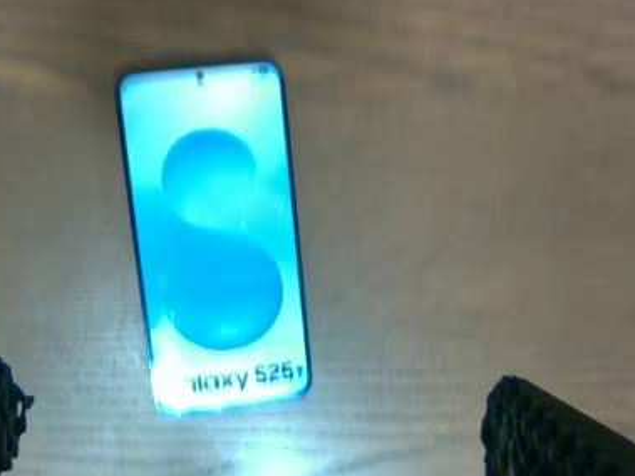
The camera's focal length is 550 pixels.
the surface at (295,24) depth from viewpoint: 248 mm
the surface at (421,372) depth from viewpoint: 286 mm
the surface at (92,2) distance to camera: 226 mm
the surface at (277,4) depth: 245 mm
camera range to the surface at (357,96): 259 mm
